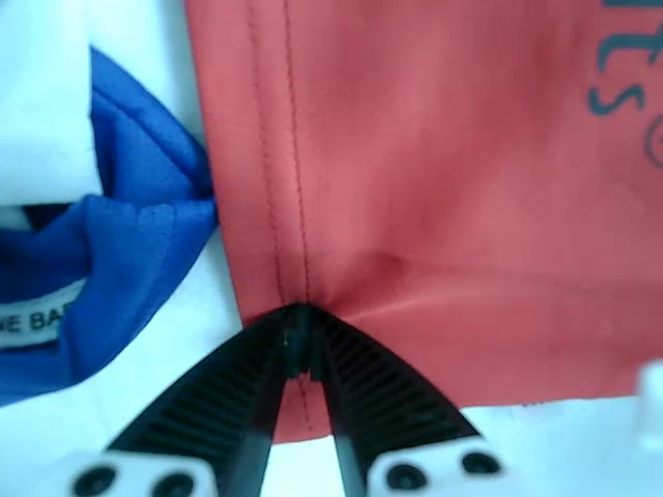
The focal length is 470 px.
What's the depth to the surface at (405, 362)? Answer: Along the camera's viewing axis, the surface at (405, 362) is 0.102 metres out.
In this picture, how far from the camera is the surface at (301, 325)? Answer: The surface at (301, 325) is at a depth of 0.115 metres.
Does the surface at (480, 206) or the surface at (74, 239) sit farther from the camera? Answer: Of the surface at (480, 206) and the surface at (74, 239), the one sitting further away is the surface at (480, 206).
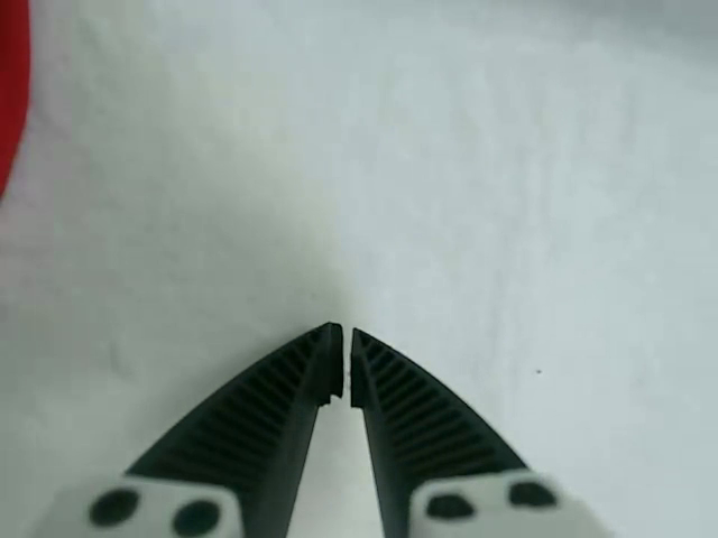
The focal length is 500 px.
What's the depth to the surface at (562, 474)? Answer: Along the camera's viewing axis, the surface at (562, 474) is 0.134 metres out.
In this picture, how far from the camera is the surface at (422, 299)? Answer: The surface at (422, 299) is at a depth of 0.125 metres.
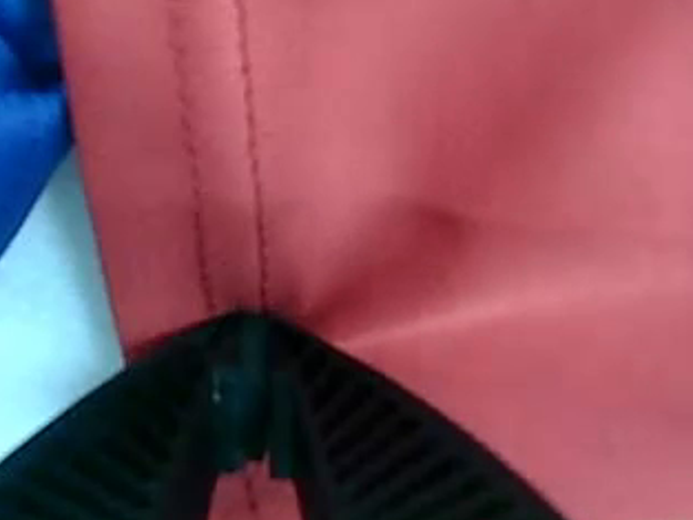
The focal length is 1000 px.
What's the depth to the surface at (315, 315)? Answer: Along the camera's viewing axis, the surface at (315, 315) is 0.123 metres out.
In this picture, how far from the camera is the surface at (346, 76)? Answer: The surface at (346, 76) is at a depth of 0.108 metres.
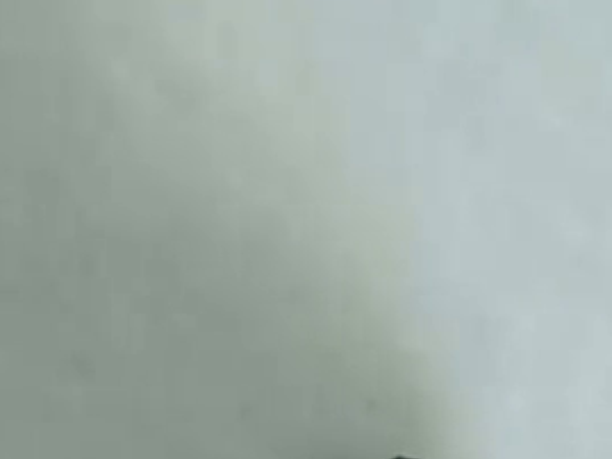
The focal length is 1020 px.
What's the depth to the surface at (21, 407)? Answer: Along the camera's viewing axis, the surface at (21, 407) is 0.125 metres out.
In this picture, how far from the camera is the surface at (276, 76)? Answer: The surface at (276, 76) is at a depth of 0.122 metres.
